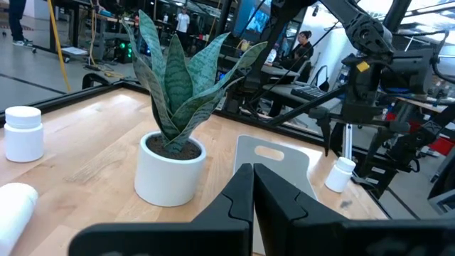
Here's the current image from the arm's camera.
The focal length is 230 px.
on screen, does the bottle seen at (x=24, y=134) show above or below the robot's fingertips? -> above
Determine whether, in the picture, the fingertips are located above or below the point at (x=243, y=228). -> above
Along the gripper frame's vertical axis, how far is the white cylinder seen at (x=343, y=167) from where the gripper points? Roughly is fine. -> 18 cm down
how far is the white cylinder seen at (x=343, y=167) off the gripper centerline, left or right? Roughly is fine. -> 23 cm to the right
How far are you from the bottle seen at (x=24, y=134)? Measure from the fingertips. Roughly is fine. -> 35 cm
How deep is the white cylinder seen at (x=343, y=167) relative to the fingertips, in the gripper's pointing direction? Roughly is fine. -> 33 cm
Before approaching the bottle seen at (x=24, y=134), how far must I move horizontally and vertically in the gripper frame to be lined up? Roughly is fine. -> 29 cm to the left / 6 cm down
